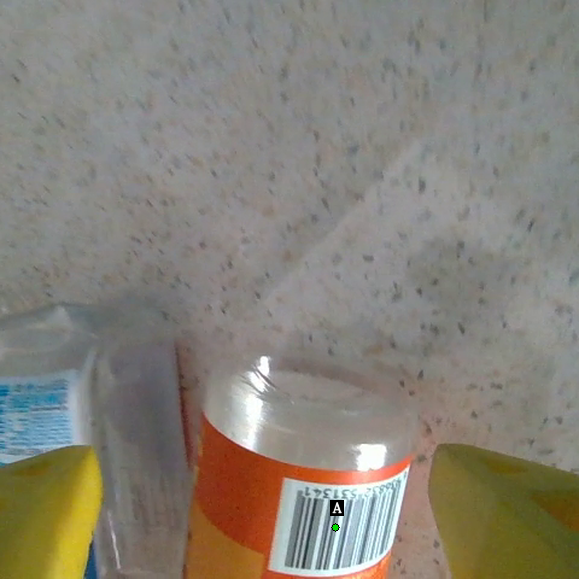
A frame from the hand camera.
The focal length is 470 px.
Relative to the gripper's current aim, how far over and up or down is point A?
right 0.6 in and down 0.8 in

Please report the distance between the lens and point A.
4.1 in

